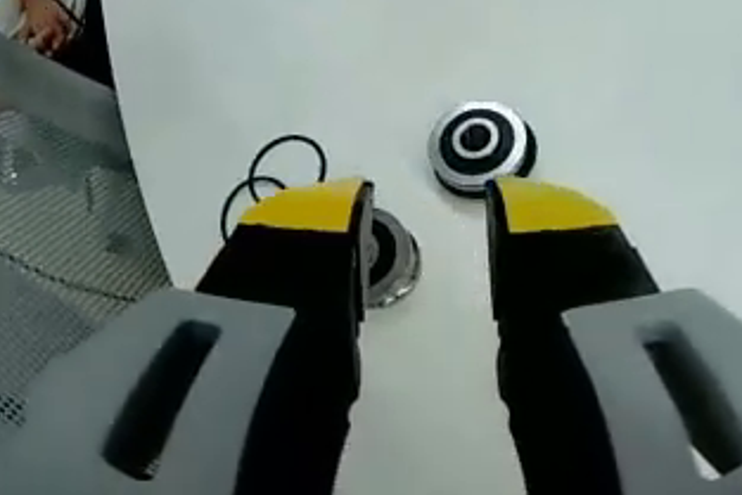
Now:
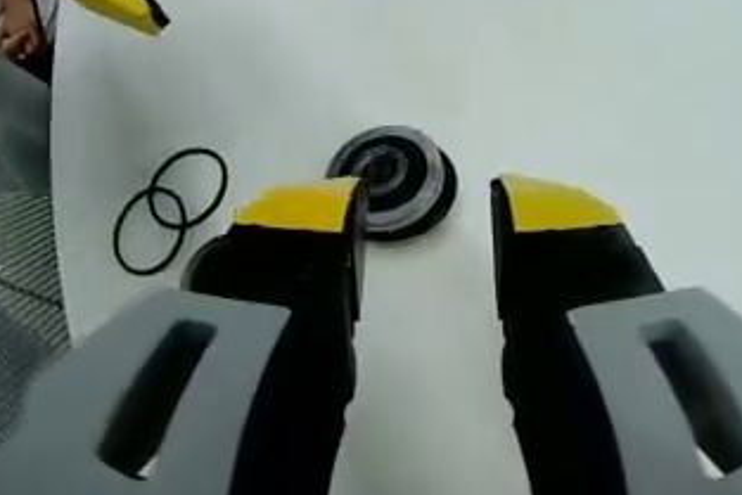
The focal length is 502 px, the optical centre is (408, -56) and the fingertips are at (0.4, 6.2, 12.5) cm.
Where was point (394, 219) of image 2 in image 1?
[482, 182]
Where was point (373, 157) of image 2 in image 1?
[467, 127]
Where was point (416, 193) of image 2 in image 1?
[505, 158]
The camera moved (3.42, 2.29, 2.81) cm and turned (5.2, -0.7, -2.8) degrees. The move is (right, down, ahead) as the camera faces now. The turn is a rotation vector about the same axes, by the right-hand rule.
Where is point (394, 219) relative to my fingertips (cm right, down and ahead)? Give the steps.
Same point in image 1: (482, 182)
Lens distortion: too large to triangulate
Estimated depth ~ 14.3 cm
Right of the camera ~ -0.5 cm
Down from the camera ~ 8.8 cm
From the fingertips = (right, down, depth) - fingertips = (-0.5, 8.8, 14.3) - (0.4, 6.2, 12.5) = (-0.9, 2.6, 1.8) cm
Would closing now pinch that exact spot? no
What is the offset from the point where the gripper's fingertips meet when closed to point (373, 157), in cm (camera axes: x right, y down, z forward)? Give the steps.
Same point in image 1: (467, 127)
Lens distortion: small
Without the rotation = (467, 127) rotated by (-5.2, 0.7, 2.8) degrees = (465, 184)
Shift in x = 465 - 373 = 92 px
Pixels from centre = 465 - 408 = 57 px
Depth = (focal length * move right - pixels from centre * move ahead) / shift = (502 * 3.42 - 57 * 2.81) / 92 = (1716.84 - 160.17) / 92 = 1556.67 / 92 = 16.9 cm
Right of the camera ~ -1.3 cm
Down from the camera ~ 7.7 cm
From the fingertips = (right, down, depth) - fingertips = (-1.3, 7.7, 16.9) - (0.4, 6.2, 12.5) = (-1.7, 1.5, 4.4) cm
Would closing now pinch that exact spot? no
